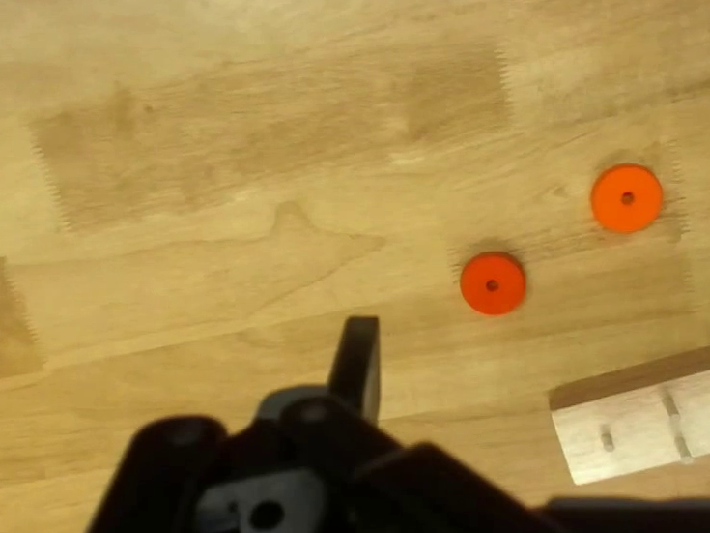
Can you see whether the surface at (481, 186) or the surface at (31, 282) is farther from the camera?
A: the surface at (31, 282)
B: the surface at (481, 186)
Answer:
A: the surface at (31, 282)
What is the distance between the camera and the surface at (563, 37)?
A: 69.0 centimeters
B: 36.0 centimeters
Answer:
B: 36.0 centimeters
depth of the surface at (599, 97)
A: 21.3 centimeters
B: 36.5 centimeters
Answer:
B: 36.5 centimeters
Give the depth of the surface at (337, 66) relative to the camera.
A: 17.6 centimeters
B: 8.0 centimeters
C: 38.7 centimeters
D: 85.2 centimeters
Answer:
C: 38.7 centimeters
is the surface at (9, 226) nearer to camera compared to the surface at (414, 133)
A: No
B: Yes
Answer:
A: No
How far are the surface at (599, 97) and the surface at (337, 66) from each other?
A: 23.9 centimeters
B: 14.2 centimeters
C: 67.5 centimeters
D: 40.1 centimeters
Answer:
B: 14.2 centimeters
